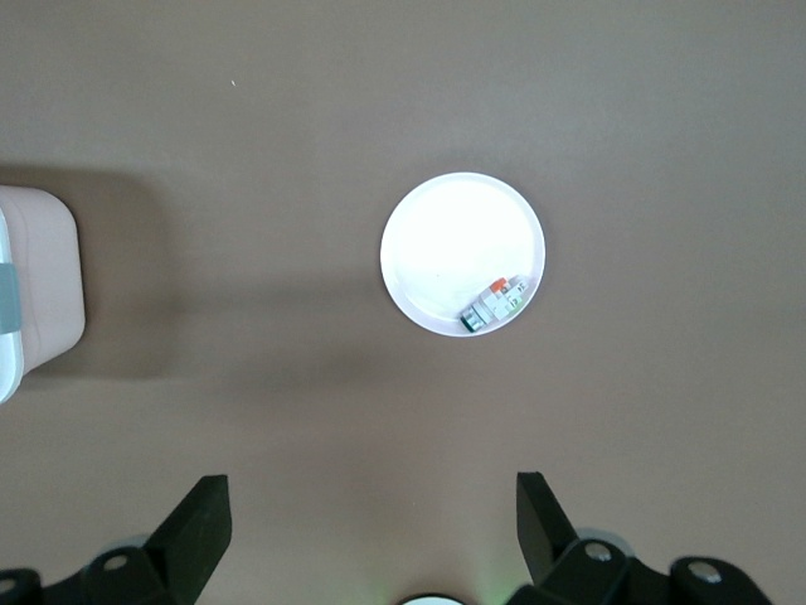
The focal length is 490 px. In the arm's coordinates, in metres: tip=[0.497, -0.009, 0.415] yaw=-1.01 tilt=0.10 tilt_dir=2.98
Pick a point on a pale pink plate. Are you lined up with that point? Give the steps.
Pale pink plate: pixel (441, 240)
Going straight down, the gripper lands at: (417, 286)
Offset right in the picture ≈ 0.028 m
Offset up in the picture ≈ 0.054 m
Picture right, in the arm's axes = (cos(yaw), sin(yaw)) = (cos(-1.01), sin(-1.01)) = (0.532, -0.847)
Picture up, in the arm's axes = (-sin(yaw), cos(yaw)) = (0.847, 0.532)
Move = offset right * picture right + offset up * picture up = 0.028 * (0.532, -0.847) + 0.054 * (0.847, 0.532) = (0.061, 0.005) m
New position = tip + move = (0.497, -0.009) + (0.061, 0.005) = (0.558, -0.004) m
Distance to move = sqrt(0.061^2 + 0.005^2) = 0.061 m
Lined up (within 0.02 m)? 0.061 >= 0.02, so no
